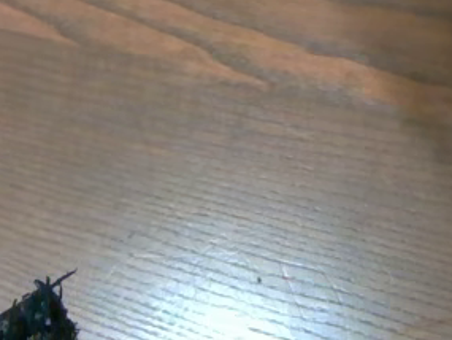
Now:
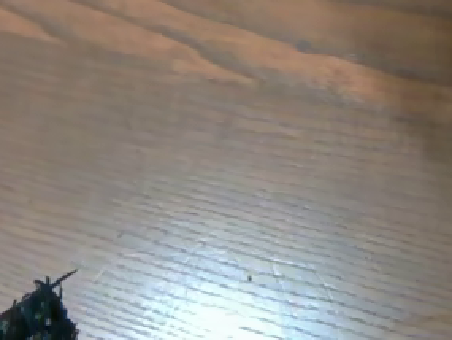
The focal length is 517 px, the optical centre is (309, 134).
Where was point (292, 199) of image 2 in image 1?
[302, 201]
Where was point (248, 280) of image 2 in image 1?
[257, 281]
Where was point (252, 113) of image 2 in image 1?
[263, 115]
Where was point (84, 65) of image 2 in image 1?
[96, 66]
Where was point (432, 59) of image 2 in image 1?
[443, 62]
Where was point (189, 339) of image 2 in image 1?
[198, 339]
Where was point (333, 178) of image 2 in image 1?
[344, 180]
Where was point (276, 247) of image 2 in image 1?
[286, 248]
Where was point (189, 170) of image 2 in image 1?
[200, 171]
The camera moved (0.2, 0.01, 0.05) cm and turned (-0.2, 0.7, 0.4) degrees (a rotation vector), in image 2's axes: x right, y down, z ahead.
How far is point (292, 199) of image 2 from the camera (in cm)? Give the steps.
In image 1: (302, 201)
Lens distortion: small
Corrected for the turn = (302, 201) rotated by (0.2, -0.7, -0.4) degrees = (296, 199)
Shift in x = 296 − 292 = 4 px, too small to triangulate
Depth by eye ≈ 23.6 cm
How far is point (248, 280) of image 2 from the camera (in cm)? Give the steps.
In image 1: (257, 281)
Lens distortion: small
Corrected for the turn = (257, 281) rotated by (0.2, -0.7, -0.4) degrees = (252, 280)
Shift in x = 252 − 248 = 4 px, too small to triangulate
Depth by eye ≈ 23.6 cm
